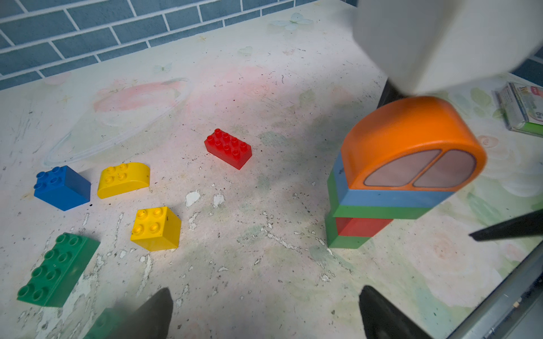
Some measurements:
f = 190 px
**What's the camera's distance to the rounded orange brick at (411, 138), in mm?**
approx. 90 mm

**Is point (490, 206) out past 110 mm from the camera?**
yes

**please estimate depth for point (424, 281)
Answer in mm.**
approx. 193 mm

**What's the distance from my viewpoint to point (71, 256), in mm?**
approx. 200 mm

